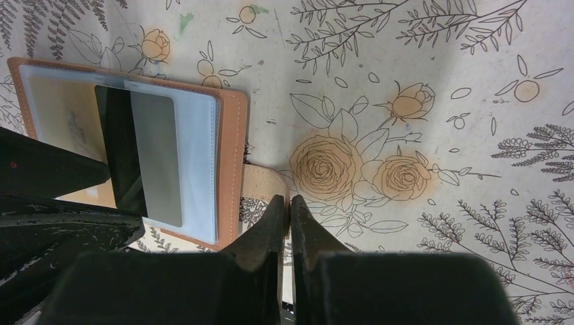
How much is the distance from the point seen at x=260, y=187 to the desk seen at x=405, y=68? Answer in centimetres. Roughly is fine. Spell it out.
Ten centimetres

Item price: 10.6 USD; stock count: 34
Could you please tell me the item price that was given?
The item price given is 10.6 USD.

How far is the point seen at x=260, y=187 from me, looking through this camera? Answer in centimetres. Roughly is fine. Spell it out.
Eighteen centimetres

Can you tell if pixel x=63, y=54 is closer to the camera than the desk seen at x=405, y=68? Reply YES or NO.
NO

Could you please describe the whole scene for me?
The view looks down on a pale surface printed with orange-tinted roses and dark leafy sprigs. A flat, wallet-like item with a brown border and bands of blue, grey, black and tan lies at the left. Black gripper parts reach in from the left and bottom edges, partly covering the view.

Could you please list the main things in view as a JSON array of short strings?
["black gripper parts", "flat wallet-like item with a brown border", "floral-patterned surface"]

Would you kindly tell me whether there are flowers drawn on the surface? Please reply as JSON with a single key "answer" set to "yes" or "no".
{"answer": "yes"}

